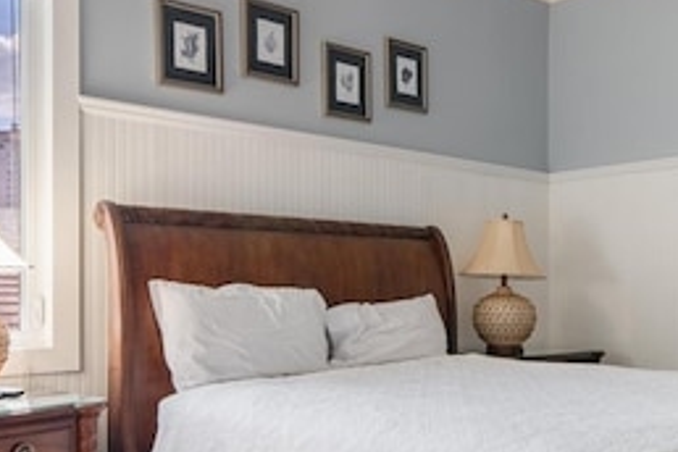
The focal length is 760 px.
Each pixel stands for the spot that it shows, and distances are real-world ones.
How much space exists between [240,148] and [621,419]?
2.20 meters

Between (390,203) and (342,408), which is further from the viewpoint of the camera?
(390,203)

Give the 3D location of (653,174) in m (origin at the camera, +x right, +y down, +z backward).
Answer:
(1.75, -0.29, -4.01)

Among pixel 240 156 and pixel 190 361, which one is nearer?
pixel 190 361

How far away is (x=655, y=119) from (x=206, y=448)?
9.88 ft

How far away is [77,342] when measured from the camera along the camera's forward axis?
299cm

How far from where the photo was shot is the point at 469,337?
4.18 m

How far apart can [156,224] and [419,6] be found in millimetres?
1929

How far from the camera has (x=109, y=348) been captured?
2981 mm

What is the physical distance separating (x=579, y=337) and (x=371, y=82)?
6.34 ft

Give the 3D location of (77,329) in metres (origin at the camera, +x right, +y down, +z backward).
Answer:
(-0.92, 0.39, -3.00)

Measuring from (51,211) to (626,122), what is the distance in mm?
2975

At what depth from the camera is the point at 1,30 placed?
121 inches

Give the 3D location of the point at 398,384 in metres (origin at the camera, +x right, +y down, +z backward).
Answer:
(0.20, 0.52, -2.44)

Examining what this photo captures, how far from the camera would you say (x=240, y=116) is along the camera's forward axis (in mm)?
3502

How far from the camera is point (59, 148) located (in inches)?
119

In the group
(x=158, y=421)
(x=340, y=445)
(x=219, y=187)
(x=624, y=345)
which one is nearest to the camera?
(x=340, y=445)

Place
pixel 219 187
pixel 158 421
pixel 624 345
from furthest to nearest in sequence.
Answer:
pixel 624 345
pixel 219 187
pixel 158 421

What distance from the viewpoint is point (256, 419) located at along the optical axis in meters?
2.20

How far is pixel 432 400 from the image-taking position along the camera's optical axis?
2087 mm

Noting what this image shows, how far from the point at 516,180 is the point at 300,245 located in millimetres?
1678

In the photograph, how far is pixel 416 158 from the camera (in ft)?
13.3

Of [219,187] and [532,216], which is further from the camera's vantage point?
[532,216]
